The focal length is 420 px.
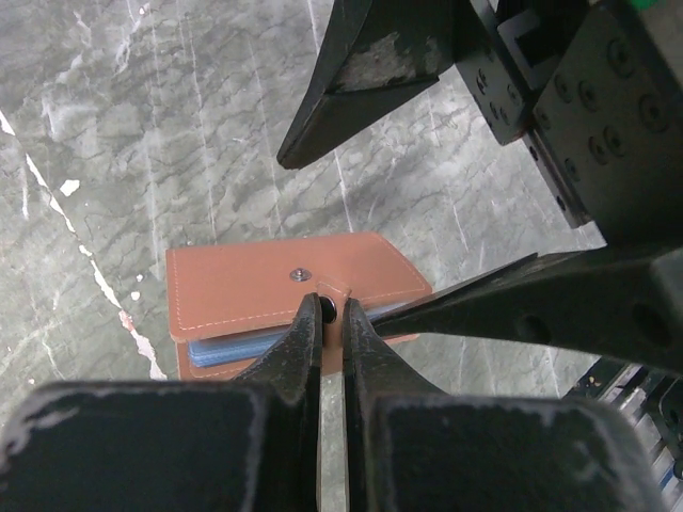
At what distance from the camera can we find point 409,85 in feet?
0.505

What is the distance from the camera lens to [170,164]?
215 mm

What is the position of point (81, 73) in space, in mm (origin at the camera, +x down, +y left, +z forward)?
(-93, 130, 207)

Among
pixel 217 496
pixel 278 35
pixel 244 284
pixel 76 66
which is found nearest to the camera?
pixel 217 496

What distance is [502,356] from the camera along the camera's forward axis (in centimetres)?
26.6

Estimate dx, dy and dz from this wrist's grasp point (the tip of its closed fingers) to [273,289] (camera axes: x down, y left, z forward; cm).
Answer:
(-0.7, 2.7, 1.4)

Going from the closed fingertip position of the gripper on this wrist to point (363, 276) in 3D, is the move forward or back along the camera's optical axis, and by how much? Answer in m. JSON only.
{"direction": "forward", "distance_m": 0.021}

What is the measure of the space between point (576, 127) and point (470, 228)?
18.7cm

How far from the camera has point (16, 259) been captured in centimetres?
18.4

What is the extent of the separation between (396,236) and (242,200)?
0.093m

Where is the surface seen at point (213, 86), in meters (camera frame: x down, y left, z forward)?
(-0.095, 0.070, 0.230)

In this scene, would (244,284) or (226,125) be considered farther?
(226,125)

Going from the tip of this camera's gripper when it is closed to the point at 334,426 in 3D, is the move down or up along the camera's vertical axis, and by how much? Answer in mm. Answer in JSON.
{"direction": "down", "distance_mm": 70}

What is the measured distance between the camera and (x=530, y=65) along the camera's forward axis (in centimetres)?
10.8

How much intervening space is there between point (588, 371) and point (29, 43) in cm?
38.5

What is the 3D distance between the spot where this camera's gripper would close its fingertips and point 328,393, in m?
0.091

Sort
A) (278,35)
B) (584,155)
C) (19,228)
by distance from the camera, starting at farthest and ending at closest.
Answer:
1. (278,35)
2. (19,228)
3. (584,155)

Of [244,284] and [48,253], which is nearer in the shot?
[244,284]

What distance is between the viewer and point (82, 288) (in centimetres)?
19.1

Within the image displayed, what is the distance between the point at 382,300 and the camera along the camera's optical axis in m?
0.160

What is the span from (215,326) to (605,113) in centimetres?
12.7

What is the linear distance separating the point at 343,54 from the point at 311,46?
0.155 metres

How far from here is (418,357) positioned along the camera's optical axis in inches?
9.66

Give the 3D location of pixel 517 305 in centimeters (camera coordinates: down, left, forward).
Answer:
(1.1, -4.2, 10.0)

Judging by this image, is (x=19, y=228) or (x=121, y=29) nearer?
(x=19, y=228)

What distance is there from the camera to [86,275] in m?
0.193

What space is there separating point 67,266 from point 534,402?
0.694 ft
